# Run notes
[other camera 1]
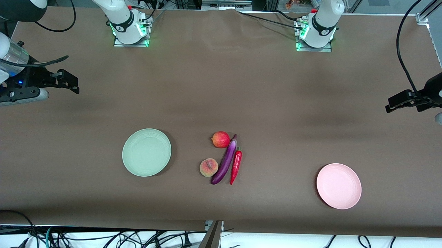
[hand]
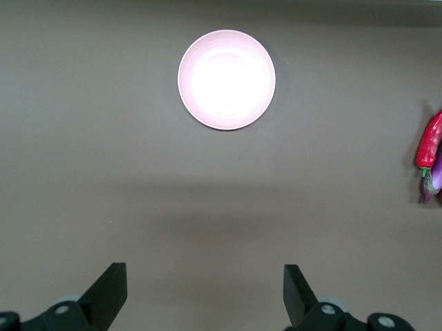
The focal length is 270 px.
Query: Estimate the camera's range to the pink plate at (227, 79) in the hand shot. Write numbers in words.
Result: five hundred fifty-three millimetres
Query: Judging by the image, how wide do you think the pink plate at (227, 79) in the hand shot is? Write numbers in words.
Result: one hundred ninety-six millimetres
